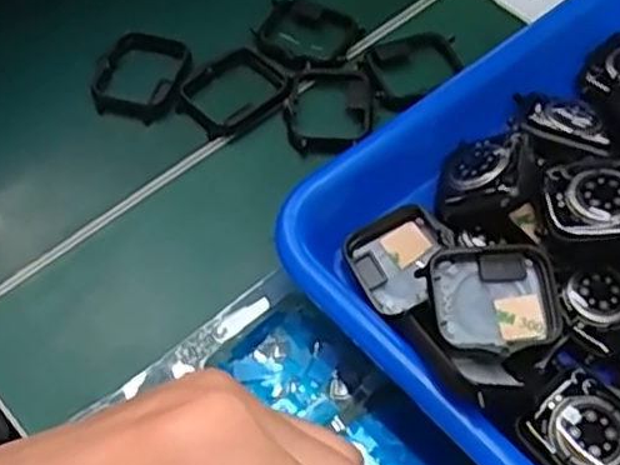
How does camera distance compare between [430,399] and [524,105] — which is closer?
[430,399]

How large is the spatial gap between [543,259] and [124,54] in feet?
0.71

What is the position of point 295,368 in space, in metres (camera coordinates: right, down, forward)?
(-0.005, 0.049, 0.289)

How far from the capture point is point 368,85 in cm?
35.6

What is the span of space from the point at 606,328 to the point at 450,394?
70mm

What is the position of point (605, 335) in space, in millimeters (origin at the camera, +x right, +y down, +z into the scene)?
(102, 36, 274)

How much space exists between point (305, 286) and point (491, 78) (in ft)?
0.39

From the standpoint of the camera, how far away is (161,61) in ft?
1.21

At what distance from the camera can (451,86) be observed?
1.030ft

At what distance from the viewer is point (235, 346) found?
11.36 inches

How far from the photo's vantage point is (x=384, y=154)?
0.990 ft

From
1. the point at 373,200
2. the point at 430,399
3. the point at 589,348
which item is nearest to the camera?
the point at 430,399

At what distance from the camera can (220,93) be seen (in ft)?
1.21

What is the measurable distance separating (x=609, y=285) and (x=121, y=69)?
23.4 centimetres

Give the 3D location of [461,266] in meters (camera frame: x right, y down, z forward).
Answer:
(0.052, 0.012, 0.270)

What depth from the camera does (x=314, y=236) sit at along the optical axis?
0.29 m

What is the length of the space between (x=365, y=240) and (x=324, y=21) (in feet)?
0.44

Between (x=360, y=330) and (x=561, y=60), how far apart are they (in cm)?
16.3

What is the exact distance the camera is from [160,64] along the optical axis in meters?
0.37

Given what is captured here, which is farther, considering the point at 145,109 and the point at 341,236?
the point at 145,109

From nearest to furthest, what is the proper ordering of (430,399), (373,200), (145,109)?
1. (430,399)
2. (373,200)
3. (145,109)

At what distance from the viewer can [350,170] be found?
0.971ft

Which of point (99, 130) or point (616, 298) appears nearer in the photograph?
point (616, 298)
